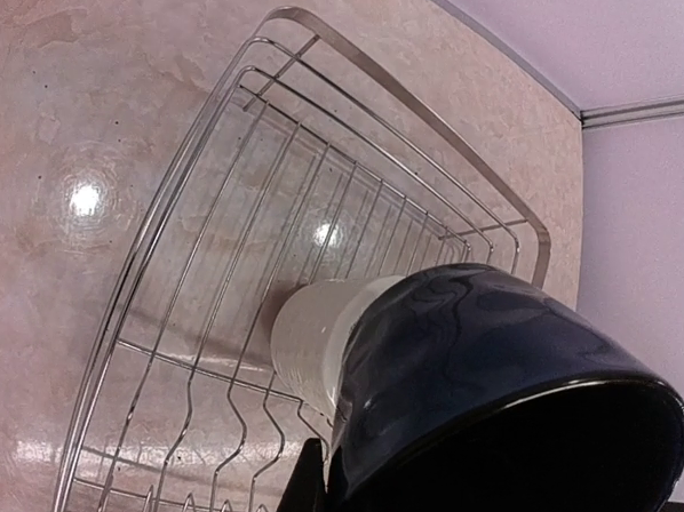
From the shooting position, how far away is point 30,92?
0.202 meters

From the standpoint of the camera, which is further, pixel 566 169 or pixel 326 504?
pixel 566 169

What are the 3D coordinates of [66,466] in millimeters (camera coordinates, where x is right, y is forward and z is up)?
(-200, 219, -155)

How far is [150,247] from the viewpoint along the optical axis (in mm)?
257

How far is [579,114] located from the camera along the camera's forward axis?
68.0 cm

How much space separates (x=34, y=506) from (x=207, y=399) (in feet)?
0.570

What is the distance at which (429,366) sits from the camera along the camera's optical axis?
0.238 ft

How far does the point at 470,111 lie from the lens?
0.446 meters

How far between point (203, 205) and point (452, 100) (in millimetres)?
305

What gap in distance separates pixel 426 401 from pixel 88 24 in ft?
1.042

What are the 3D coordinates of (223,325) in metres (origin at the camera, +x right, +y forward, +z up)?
(-0.088, 0.290, -0.052)

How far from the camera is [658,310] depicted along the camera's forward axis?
553 millimetres

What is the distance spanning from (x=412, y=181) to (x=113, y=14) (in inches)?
12.11

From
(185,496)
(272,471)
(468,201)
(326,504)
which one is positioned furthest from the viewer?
(468,201)

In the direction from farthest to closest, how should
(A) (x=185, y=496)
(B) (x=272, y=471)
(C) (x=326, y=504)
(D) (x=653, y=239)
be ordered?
(D) (x=653, y=239), (B) (x=272, y=471), (A) (x=185, y=496), (C) (x=326, y=504)

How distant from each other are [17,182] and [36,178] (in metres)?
0.014

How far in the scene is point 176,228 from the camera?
0.269 meters

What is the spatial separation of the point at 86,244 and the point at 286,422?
0.696ft

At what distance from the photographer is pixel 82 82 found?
0.224 m

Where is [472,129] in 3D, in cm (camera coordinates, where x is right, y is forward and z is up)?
(15.6, 44.8, 15.0)

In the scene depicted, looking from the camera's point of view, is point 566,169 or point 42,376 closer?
point 42,376

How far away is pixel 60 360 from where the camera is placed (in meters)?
0.222
